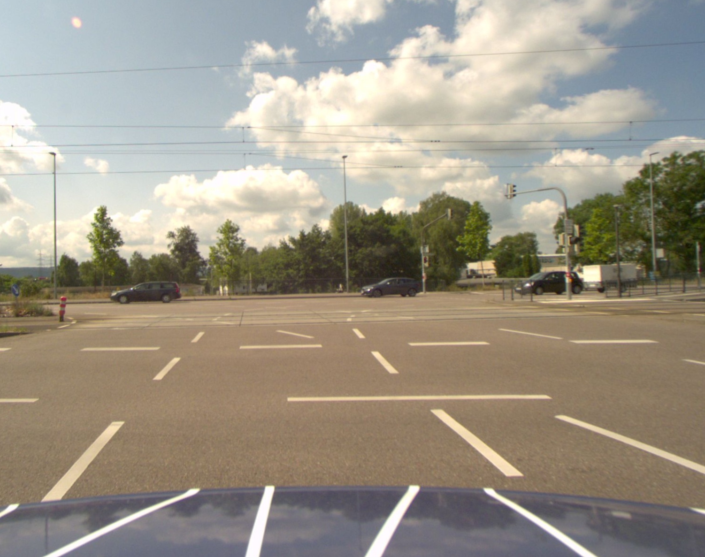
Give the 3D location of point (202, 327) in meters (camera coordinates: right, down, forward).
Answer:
(-4.26, 1.42, 11.75)

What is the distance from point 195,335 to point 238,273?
27.7 meters

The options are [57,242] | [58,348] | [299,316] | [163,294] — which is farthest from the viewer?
[57,242]

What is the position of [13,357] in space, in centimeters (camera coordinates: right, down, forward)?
(-648, 154, 722)

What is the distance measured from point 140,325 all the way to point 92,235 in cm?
2703

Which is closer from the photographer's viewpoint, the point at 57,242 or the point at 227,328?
the point at 227,328

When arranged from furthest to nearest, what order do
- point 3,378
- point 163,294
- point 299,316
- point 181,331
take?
point 163,294 > point 299,316 > point 181,331 > point 3,378

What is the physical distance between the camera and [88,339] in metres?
9.31

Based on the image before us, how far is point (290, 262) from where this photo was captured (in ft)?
234

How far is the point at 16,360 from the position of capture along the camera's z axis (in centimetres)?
650

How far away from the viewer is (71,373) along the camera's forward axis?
625 cm

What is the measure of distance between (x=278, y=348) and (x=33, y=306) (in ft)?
45.1

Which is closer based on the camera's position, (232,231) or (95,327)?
(95,327)

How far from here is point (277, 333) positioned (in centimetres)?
1083

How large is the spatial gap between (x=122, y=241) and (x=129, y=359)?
1217 inches

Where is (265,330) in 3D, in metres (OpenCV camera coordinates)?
(-2.25, 1.38, 11.03)

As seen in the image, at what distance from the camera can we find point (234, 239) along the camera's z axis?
37398 millimetres

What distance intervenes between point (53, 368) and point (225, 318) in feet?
27.0

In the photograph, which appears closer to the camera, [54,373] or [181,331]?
[54,373]

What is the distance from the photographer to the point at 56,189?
31467 mm

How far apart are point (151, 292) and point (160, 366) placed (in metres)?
22.8

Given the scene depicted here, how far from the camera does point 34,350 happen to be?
26.0ft

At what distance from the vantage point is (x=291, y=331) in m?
9.76
